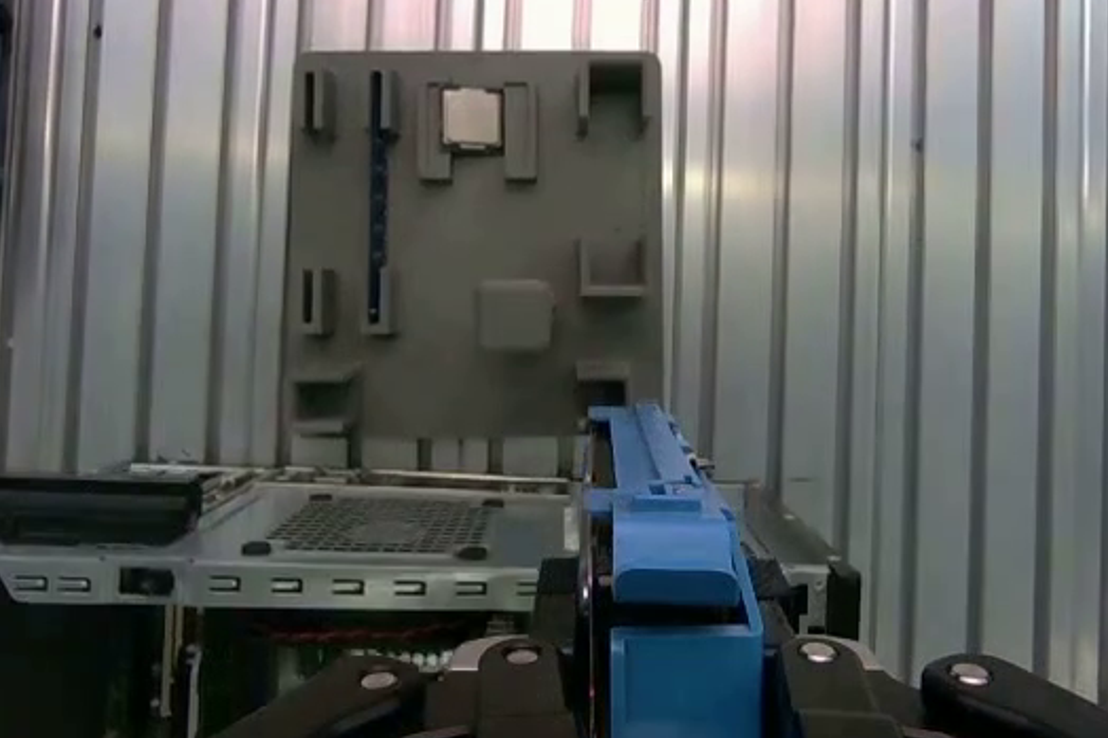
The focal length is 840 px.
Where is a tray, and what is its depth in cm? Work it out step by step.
Location: (481, 246)
Endpoints: (472, 53), (472, 470)
Span in pixels = 470 - 53 = 417 px
True span ≈ 23.5 cm
Distance from the camera = focal length × true span / span in pixels = 840 × 23.5 / 417 = 47.3 cm
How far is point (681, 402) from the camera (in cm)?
48.0
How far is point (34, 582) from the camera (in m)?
0.296
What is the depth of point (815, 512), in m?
0.481
